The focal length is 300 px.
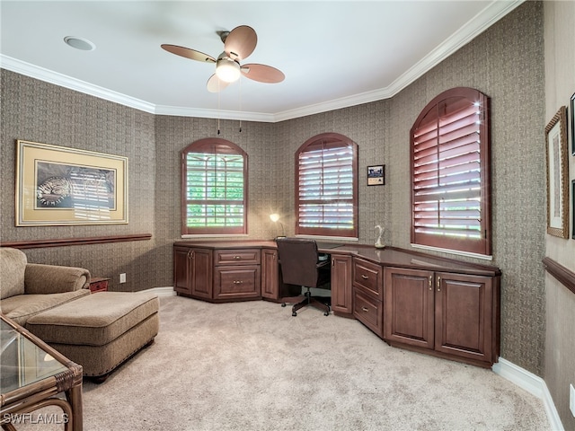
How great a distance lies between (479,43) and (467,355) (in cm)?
254

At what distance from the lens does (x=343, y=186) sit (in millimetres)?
4152

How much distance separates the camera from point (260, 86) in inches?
146

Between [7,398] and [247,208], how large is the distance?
377cm

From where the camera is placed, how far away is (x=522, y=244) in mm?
2148

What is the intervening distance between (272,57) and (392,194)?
6.92ft

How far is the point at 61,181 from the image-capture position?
11.5 feet

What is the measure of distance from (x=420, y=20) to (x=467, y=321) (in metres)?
2.45

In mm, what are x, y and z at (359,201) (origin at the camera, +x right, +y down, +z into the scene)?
(977, -188, 4027)

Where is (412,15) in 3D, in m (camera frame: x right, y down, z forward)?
(1.00, -1.59, 2.38)

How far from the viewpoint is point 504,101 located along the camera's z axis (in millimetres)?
2277

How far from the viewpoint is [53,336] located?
2166 mm

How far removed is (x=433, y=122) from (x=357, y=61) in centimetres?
100

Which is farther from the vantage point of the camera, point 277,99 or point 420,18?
point 277,99

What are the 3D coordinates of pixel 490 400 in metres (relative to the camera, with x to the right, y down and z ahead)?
(1.34, 1.22, 1.96)

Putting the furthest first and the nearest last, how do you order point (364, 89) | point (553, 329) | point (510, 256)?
point (364, 89), point (510, 256), point (553, 329)

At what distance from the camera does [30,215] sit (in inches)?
128

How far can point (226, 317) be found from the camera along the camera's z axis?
3525 mm

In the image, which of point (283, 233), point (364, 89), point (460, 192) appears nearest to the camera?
point (460, 192)

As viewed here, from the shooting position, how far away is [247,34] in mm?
2096

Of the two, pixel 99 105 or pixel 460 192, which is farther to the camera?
pixel 99 105

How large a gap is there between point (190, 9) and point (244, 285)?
314cm

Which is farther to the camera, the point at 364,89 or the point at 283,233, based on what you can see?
the point at 283,233
